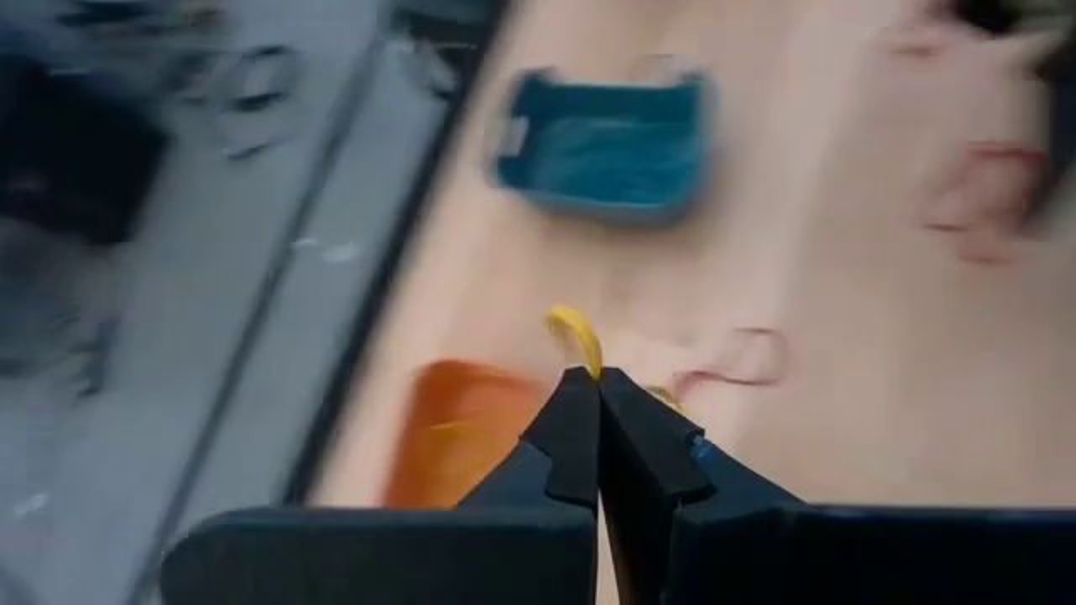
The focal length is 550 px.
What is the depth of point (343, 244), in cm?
165.3
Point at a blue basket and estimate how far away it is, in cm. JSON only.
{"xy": [599, 157], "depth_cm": 42.9}
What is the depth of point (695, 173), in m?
0.369
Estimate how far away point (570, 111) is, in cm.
43.8
